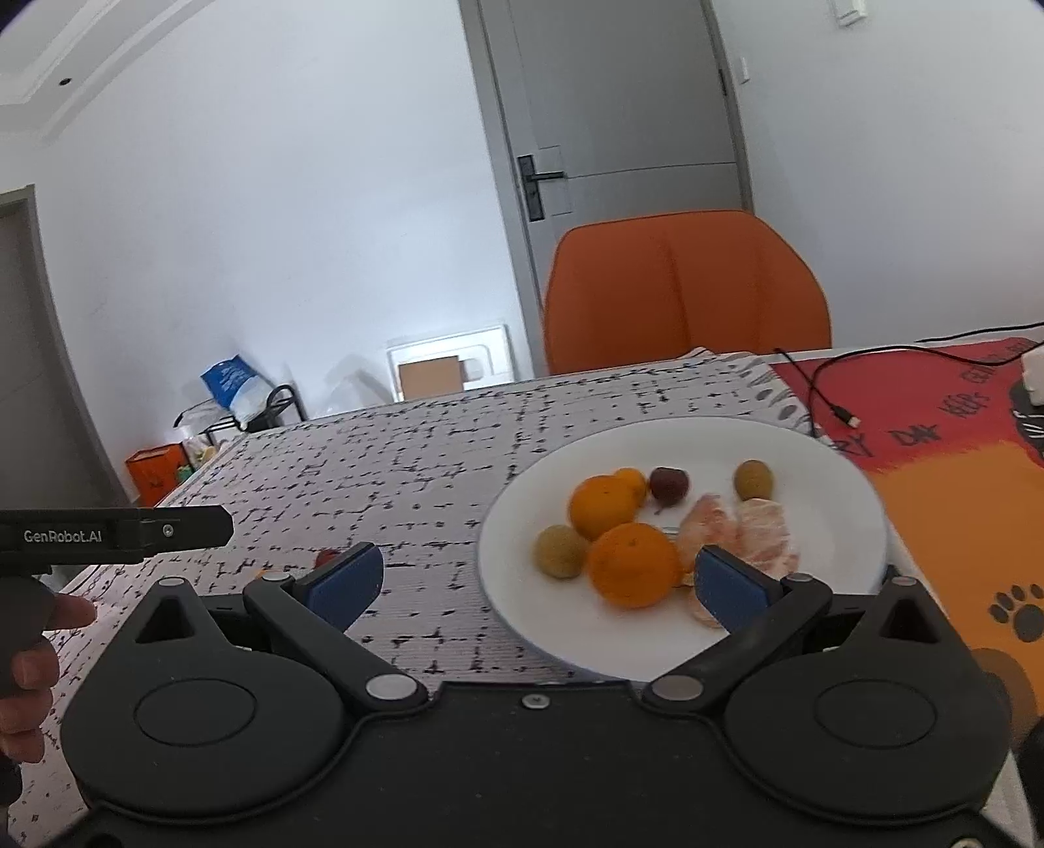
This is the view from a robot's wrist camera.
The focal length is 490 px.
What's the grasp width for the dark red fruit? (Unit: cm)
about 2.5 centimeters

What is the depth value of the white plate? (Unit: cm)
about 20.9 centimeters

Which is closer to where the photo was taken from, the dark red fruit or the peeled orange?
the peeled orange

